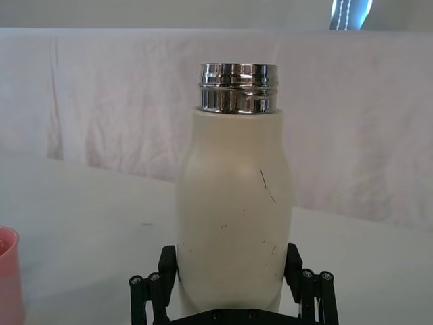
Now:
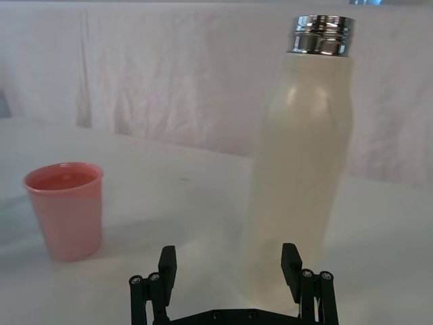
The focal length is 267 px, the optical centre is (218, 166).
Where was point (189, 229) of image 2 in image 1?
hidden
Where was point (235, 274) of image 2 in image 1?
out of view
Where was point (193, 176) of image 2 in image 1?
[158, 219]
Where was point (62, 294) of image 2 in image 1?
out of view
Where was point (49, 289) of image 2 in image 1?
out of view
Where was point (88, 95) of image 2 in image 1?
[59, 124]
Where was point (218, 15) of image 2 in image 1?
[191, 42]
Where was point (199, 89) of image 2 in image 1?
[173, 118]
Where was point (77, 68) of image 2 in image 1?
[47, 96]
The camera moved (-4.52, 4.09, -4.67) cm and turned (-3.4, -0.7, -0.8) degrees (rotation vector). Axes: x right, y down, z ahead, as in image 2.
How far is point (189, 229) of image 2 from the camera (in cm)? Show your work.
Same point in image 1: hidden, so can't triangulate
Estimated depth ≈ 32.9 cm
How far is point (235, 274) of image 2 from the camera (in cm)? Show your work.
Same point in image 1: out of view, so can't triangulate
Estimated depth ≈ 26.2 cm
